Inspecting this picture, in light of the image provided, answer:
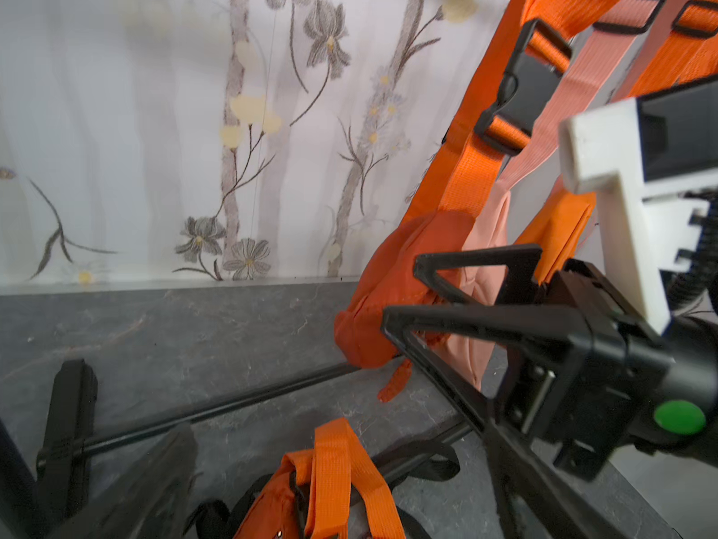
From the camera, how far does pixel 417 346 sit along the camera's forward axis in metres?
0.14

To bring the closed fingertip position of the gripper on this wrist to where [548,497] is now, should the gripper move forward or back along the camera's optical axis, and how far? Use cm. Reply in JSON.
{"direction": "back", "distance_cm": 2.6}

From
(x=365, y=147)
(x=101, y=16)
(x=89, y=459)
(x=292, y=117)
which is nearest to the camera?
(x=89, y=459)

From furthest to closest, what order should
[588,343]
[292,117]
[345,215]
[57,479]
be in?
[345,215], [292,117], [57,479], [588,343]

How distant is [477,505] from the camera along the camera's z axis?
1.394ft

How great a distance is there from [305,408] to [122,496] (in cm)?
40.6

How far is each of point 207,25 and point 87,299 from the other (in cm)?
42.9

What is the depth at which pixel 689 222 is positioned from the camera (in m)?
0.13

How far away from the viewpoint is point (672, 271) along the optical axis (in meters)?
0.14

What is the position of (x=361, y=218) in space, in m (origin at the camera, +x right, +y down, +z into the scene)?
(0.004, -0.115, 0.724)

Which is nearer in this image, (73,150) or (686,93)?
(686,93)

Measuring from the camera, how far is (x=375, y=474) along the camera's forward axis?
0.37 m

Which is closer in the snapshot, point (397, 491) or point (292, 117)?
point (397, 491)

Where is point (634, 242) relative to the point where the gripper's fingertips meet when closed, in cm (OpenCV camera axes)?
(12.1, -6.0, 3.8)

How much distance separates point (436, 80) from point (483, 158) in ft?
1.64

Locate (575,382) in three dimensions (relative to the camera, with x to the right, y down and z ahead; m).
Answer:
(0.075, 0.037, 0.110)

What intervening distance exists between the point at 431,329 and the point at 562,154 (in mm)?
100

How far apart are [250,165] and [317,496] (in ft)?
1.58

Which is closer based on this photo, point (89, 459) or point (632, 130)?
point (632, 130)

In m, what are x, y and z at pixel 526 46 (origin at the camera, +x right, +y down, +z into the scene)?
(0.102, -0.128, 0.189)

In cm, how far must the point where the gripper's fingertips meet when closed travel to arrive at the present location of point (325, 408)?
38.9

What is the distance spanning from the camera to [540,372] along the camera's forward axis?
0.12 meters

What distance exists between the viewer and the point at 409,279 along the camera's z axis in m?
0.22

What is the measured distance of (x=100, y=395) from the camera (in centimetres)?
35.9

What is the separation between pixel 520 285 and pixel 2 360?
57.6 centimetres

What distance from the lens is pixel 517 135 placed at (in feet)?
0.68

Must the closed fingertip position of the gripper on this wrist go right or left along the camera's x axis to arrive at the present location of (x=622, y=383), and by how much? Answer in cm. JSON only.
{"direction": "right", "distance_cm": 9.5}
